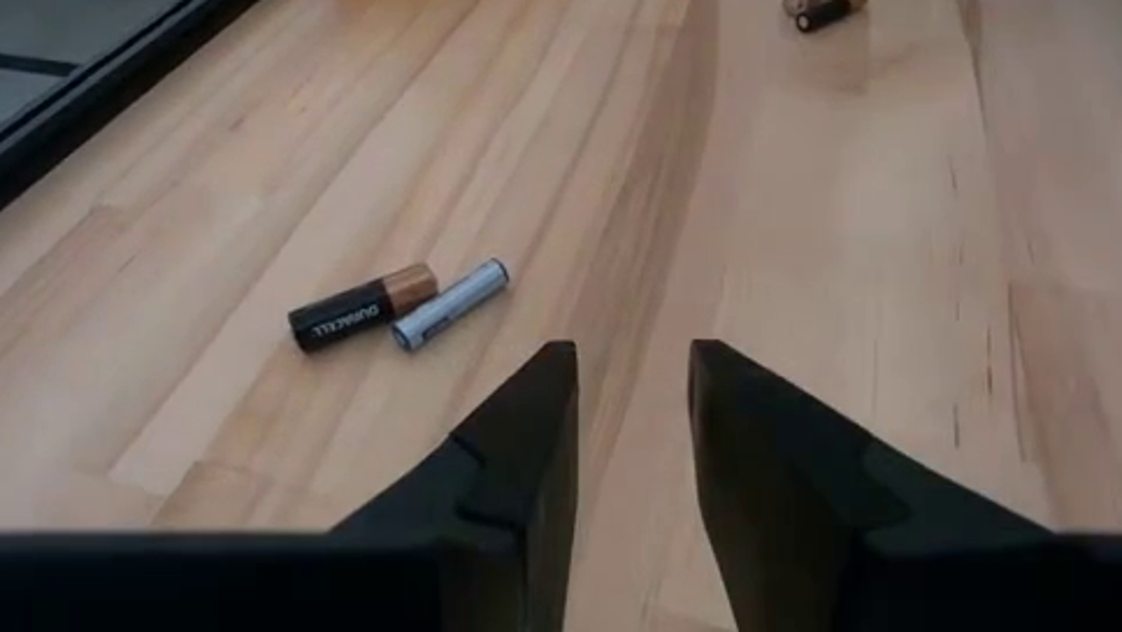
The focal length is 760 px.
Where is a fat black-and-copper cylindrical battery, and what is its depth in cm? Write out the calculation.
Location: (370, 305)
Endpoints: (296, 333), (434, 279)
Size in pixels = √((434 − 296)² + (333 − 279)²) = 148 px
Actual size ≈ 4.8 cm
Distance from the camera = focal length × actual size / size in pixels = 760 × 4.8 / 148 = 24.6 cm
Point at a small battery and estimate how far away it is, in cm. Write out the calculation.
Location: (416, 328)
Endpoints: (398, 341), (506, 268)
Size in pixels = √((506 − 398)² + (341 − 268)²) = 130 px
Actual size ≈ 4.4 cm
Distance from the camera = focal length × actual size / size in pixels = 760 × 4.4 / 130 = 25.7 cm
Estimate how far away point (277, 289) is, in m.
0.27
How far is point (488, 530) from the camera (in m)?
0.06
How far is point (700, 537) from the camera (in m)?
0.19
